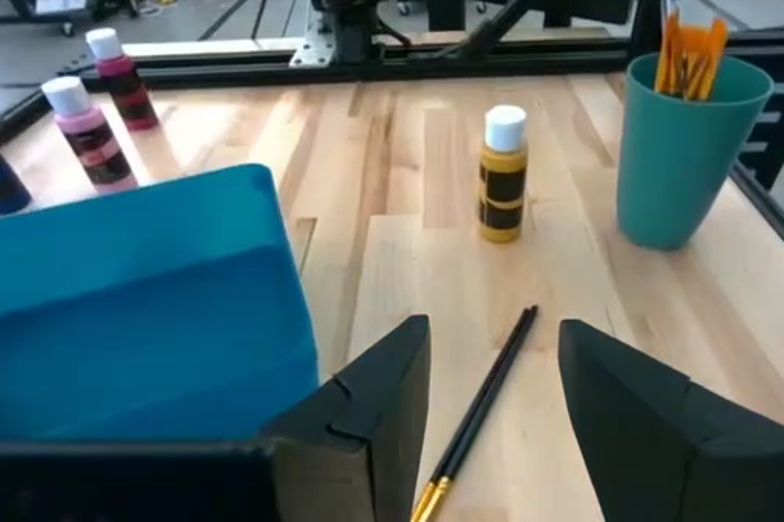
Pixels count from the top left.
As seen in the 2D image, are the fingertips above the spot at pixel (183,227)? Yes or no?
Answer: no
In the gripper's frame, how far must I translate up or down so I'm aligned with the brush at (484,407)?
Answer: 11.8 centimeters down
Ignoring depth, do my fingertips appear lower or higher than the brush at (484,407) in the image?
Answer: higher
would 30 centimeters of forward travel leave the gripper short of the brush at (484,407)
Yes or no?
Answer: no
